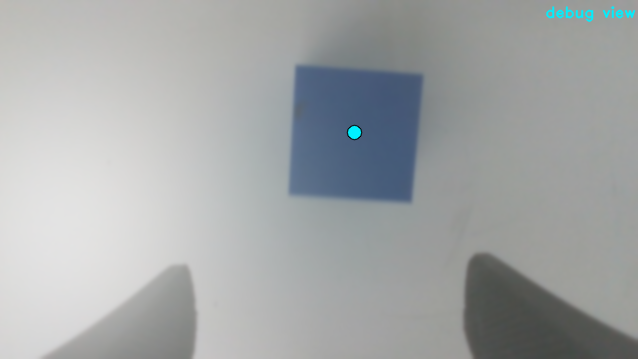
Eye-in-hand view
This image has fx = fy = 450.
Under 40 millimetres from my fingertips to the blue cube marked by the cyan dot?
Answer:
No.
